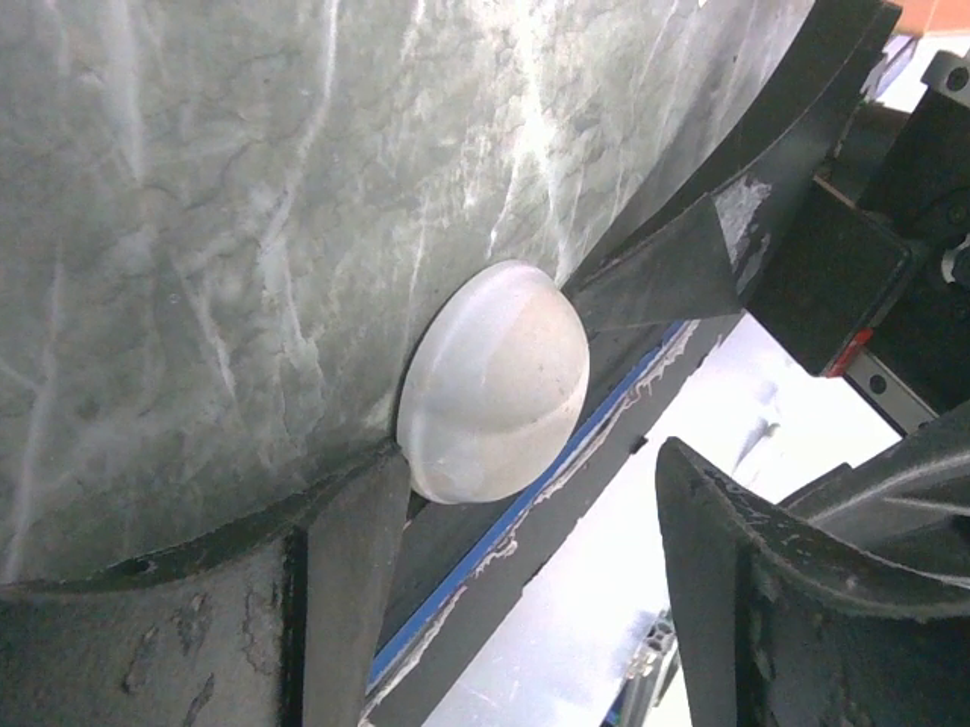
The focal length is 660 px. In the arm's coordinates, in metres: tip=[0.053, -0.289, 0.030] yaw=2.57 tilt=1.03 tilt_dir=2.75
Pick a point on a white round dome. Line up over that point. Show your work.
White round dome: at (499, 374)
Going straight down, the gripper lands at: (501, 432)
Offset right in the image ≈ 0.004 m
Offset up in the image ≈ 0.014 m
Image right, in the arm's axes = (cos(yaw), sin(yaw)) = (cos(2.57), sin(2.57)) = (-0.841, 0.541)
Image up, in the arm's axes = (-sin(yaw), cos(yaw)) = (-0.541, -0.841)
Move = offset right × image right + offset up × image up = 0.004 × (-0.841, 0.541) + 0.014 × (-0.541, -0.841) = (-0.011, -0.010) m
Target = tip + move = (0.053, -0.289) + (-0.011, -0.010) = (0.042, -0.299) m
Length of the move = √((-0.011)² + (-0.010)²) = 0.015 m
Already lined up (within 0.02 m)? 0.015 < 0.02, so yes
